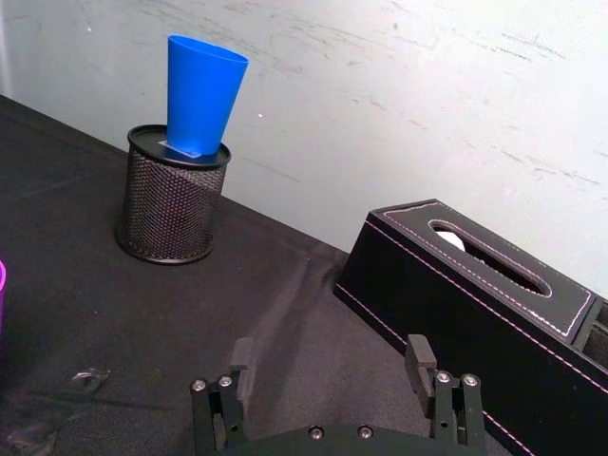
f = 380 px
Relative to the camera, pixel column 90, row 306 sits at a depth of 26.6 cm.
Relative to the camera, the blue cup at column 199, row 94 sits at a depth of 28.5 cm.
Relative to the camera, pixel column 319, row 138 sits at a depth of 67.4 cm.
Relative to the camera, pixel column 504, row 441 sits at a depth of 26.7 cm.
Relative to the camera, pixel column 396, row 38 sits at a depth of 57.1 cm.
